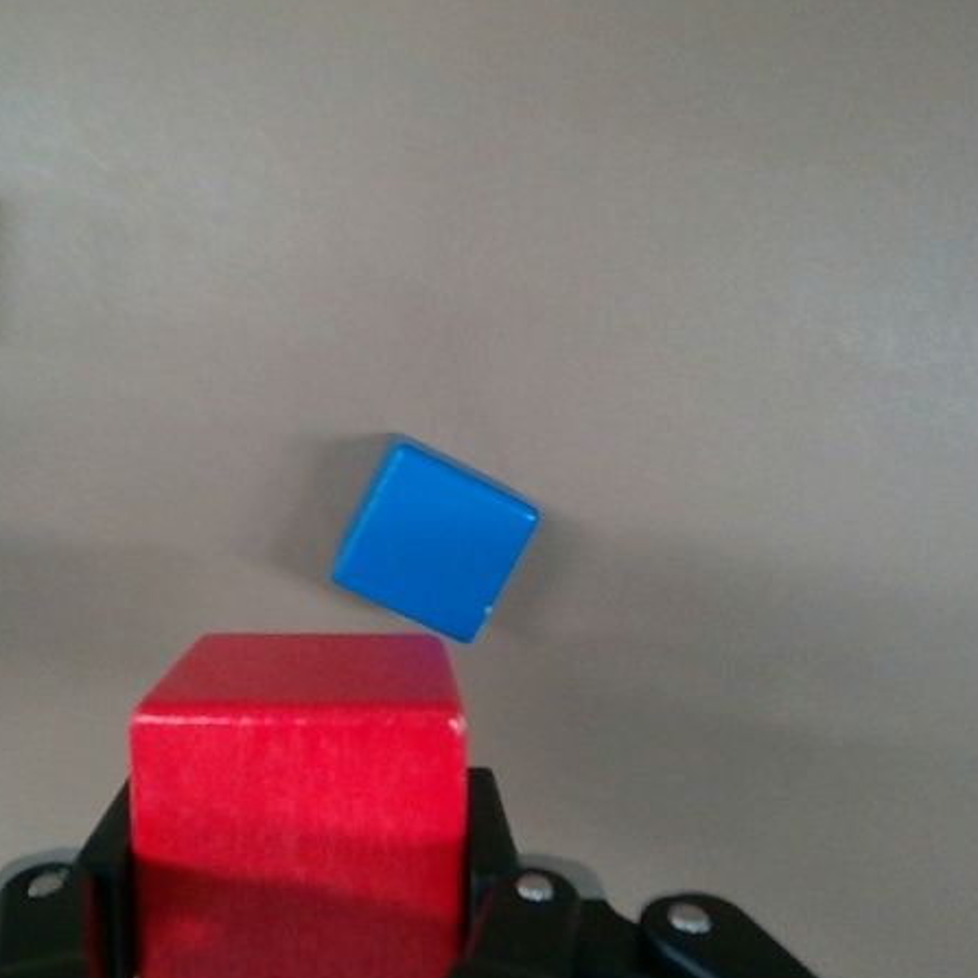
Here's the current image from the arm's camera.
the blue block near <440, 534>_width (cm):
5
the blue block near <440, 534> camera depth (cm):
26
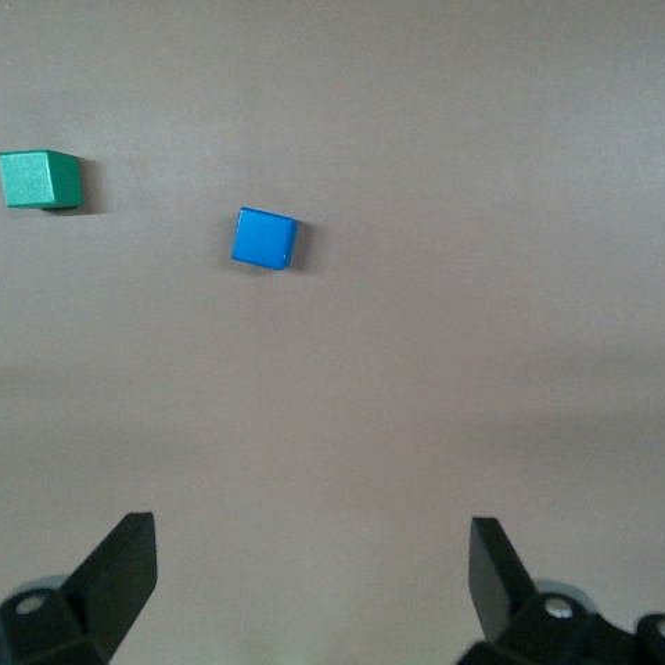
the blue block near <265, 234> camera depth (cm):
50
